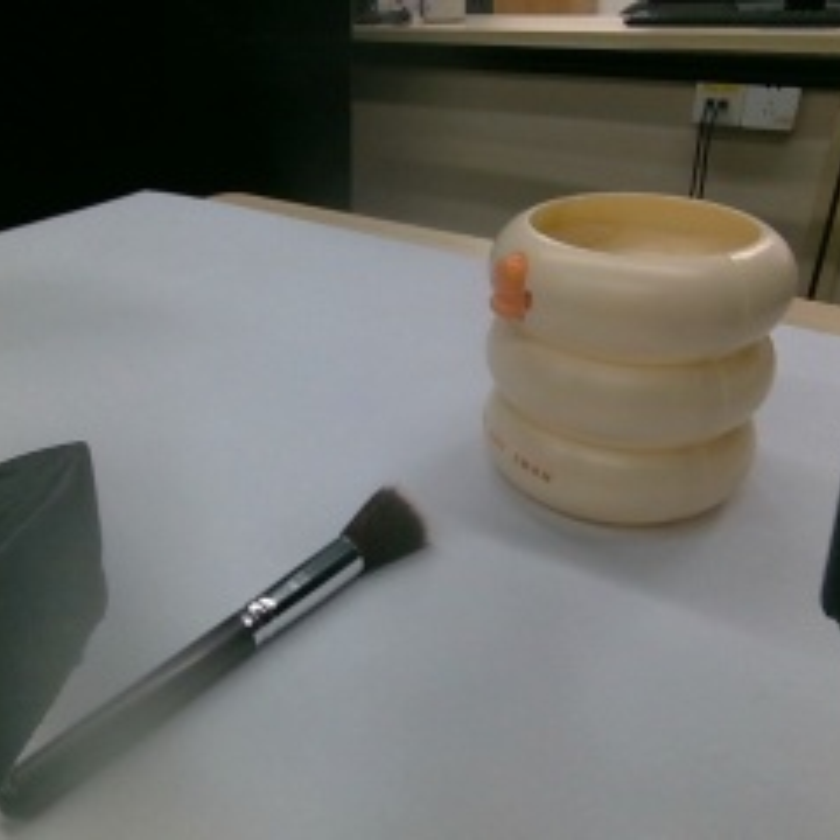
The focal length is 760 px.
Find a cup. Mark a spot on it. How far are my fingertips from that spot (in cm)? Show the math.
Where the fingertips would meet: pixel (454, 462), depth ≈ 11.2 cm
Cup: pixel (635, 362), depth ≈ 24.1 cm
Forward = object depth - fingertip depth = 24.1 - 11.2 = 12.9 cm
Right of the fingertips ≈ 6.7 cm
Down from the fingertips ≈ -2.4 cm
Distance = √(forward² + right² + down²) = √(12.9² + 6.7² + (-2.4)²) = 14.7 cm
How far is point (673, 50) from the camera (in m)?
1.040
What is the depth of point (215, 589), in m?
0.252
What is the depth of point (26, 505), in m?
0.074
